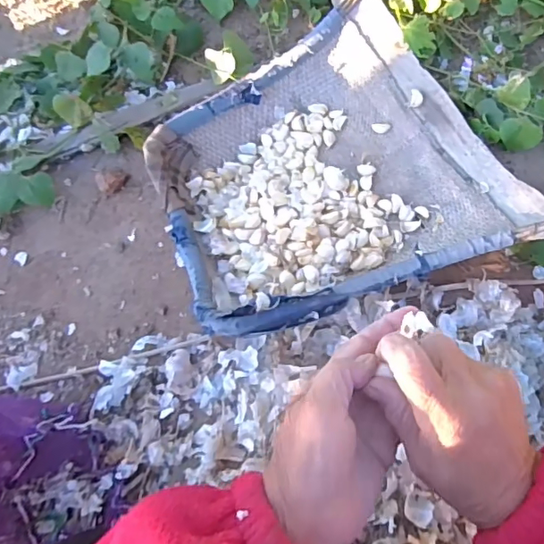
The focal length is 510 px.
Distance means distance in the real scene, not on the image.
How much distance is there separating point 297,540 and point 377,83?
0.795 metres

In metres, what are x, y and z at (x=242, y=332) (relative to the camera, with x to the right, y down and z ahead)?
(-0.035, 0.076, 0.719)

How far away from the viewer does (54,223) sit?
0.981 m

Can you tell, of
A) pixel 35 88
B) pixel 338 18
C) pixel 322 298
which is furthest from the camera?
pixel 35 88

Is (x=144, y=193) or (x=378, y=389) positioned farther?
(x=144, y=193)

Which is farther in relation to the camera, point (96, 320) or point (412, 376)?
point (96, 320)

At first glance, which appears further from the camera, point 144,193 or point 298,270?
point 144,193

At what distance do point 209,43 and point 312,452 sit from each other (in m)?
0.916

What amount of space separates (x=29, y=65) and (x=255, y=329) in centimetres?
77.3

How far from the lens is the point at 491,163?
2.571ft

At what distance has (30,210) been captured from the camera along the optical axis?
3.255 feet

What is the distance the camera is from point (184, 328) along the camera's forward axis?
0.864 m

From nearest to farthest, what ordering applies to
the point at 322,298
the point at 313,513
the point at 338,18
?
the point at 313,513
the point at 322,298
the point at 338,18

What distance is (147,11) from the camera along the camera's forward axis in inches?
35.15

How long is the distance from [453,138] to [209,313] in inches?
19.17

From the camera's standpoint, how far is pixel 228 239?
2.764 feet

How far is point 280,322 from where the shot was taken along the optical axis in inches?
28.38

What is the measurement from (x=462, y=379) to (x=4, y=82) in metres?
1.076

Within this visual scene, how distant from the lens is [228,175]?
90.4cm

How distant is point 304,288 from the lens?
79.2cm

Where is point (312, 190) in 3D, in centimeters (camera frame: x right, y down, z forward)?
(6.8, -13.7, 84.0)

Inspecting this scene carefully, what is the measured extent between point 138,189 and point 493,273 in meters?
0.642

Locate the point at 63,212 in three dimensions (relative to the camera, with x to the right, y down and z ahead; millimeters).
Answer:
(-365, -115, 985)
